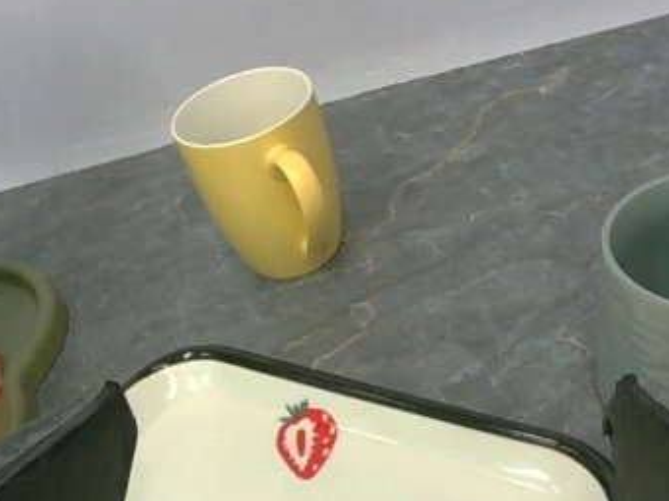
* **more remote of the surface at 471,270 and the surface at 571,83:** the surface at 571,83
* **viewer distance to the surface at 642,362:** 32.4 centimetres
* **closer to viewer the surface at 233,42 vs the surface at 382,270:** the surface at 382,270
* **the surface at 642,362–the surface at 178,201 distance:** 37.3 centimetres
